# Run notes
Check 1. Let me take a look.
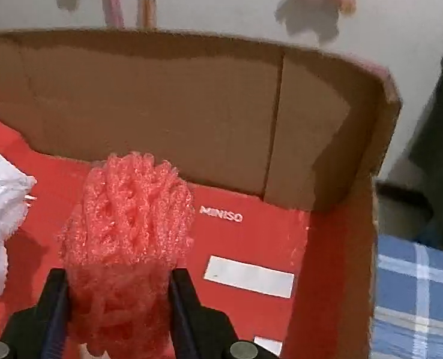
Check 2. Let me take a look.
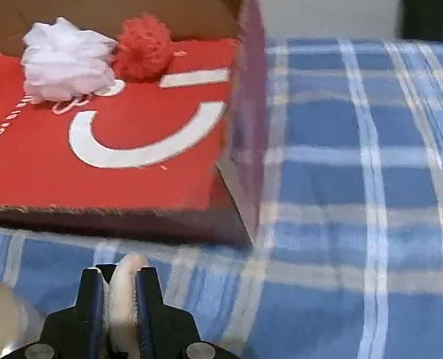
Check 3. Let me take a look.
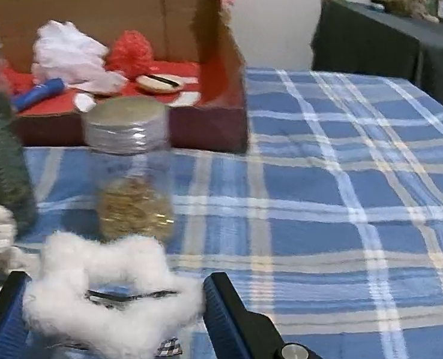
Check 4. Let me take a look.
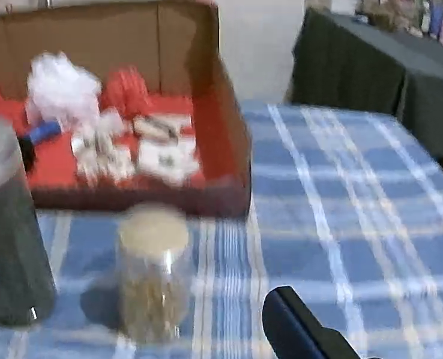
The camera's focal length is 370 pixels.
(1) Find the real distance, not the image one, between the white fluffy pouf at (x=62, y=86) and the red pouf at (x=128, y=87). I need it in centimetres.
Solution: 7.9
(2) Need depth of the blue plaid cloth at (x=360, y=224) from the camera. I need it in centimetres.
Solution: 32.5
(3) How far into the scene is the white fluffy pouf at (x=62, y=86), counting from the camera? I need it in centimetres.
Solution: 39.6
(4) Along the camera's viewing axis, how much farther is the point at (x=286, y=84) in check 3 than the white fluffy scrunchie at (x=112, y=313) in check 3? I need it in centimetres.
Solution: 34.5
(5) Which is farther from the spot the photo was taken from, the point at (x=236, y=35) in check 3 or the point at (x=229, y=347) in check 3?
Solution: point at (x=236, y=35) in check 3
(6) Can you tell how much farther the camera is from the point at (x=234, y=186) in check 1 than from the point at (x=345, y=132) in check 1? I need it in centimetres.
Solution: 6.1
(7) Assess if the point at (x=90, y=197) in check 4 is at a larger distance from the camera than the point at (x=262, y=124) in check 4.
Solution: No
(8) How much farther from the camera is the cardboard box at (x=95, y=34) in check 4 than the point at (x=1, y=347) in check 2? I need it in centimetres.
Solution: 35.0
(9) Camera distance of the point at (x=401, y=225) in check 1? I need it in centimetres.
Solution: 123.7
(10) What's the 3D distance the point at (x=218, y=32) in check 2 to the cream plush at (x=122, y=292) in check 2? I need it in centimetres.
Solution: 32.9
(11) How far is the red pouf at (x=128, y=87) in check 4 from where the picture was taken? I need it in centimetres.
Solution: 41.6
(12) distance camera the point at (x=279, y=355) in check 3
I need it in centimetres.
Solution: 7.7
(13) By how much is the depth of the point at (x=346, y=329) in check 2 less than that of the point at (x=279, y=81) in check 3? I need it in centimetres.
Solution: 29.8
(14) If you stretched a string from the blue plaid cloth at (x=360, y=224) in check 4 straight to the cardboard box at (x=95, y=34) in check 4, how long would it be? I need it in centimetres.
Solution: 39.0
